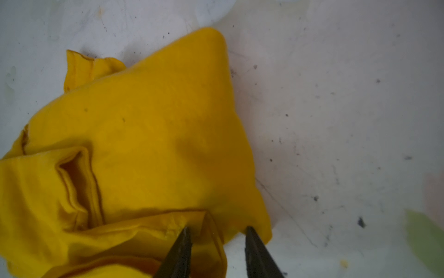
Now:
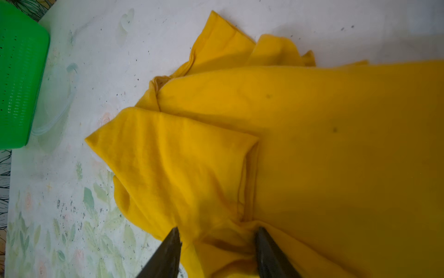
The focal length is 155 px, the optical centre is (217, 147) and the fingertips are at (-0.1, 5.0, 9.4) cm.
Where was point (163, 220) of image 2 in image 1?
[32, 260]
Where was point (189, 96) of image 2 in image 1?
[41, 132]
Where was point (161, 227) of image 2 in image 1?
[34, 268]
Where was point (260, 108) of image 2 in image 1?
[86, 121]
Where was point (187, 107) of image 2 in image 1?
[45, 143]
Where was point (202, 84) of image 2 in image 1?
[44, 117]
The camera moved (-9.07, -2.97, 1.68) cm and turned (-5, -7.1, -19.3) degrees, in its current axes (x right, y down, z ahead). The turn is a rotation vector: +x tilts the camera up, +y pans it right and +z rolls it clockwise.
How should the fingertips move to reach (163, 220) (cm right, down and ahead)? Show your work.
In image 1: (32, 260)
Lens distortion: small
With the camera's turn undone = (32, 260) rotated by (5, 7.1, 19.3) degrees = (59, 176)
Parallax in x = 59 - 163 = -104 px
Pixels from centre = 59 - 217 = -158 px
Depth = (focal length * move right - pixels from centre * move ahead) / parallax = (155 * (-9.07) - (-158) * 1.68) / (-104) = (-1405.85 - (-265.44)) / (-104) = -1140.41 / (-104) = 11.0 cm
Right of the camera ~ -3.8 cm
Down from the camera ~ 4.8 cm
From the fingertips = (right, down, depth) - fingertips = (-3.8, 4.8, 11.0) - (-0.1, 5.0, 9.4) = (-3.7, -0.2, 1.6) cm
Is that point where the fingertips would close? no
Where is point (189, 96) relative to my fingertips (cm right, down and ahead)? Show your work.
In image 1: (41, 132)
Lens distortion: small
With the camera's turn undone = (41, 132) rotated by (5, 7.1, 19.3) degrees = (91, 71)
Parallax in x = 91 - 189 = -98 px
Pixels from centre = 91 - 217 = -126 px
Depth = (focal length * move right - pixels from centre * move ahead) / parallax = (155 * (-9.07) - (-126) * 1.68) / (-98) = (-1405.85 - (-211.68)) / (-98) = -1194.17 / (-98) = 12.2 cm
Right of the camera ~ -2.2 cm
Down from the camera ~ -3.7 cm
From the fingertips = (right, down, depth) - fingertips = (-2.2, -3.7, 12.2) - (-0.1, 5.0, 9.4) = (-2.1, -8.7, 2.8) cm
Is that point where the fingertips would close? no
